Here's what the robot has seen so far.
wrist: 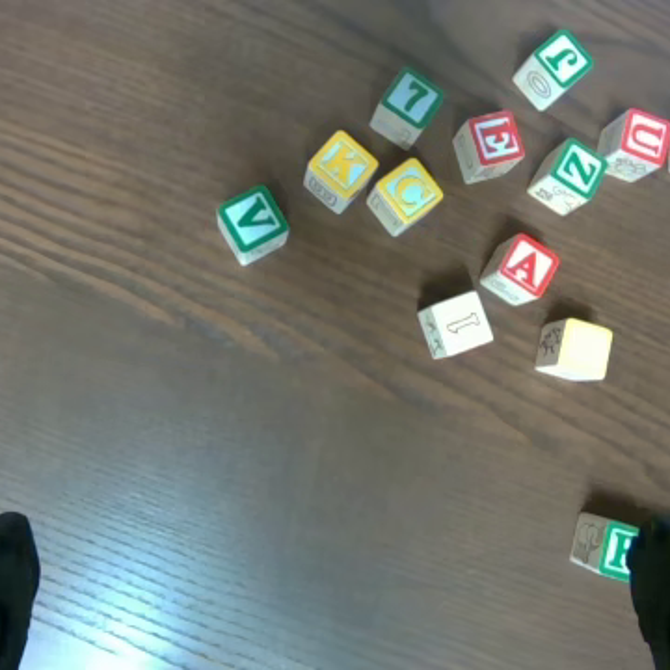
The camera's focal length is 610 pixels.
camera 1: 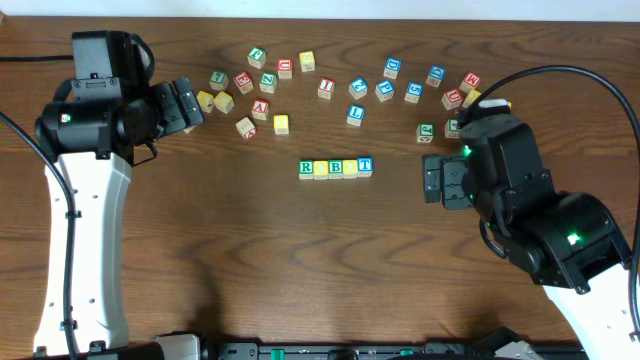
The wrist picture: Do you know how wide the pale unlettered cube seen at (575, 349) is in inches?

Roughly 1.6 inches

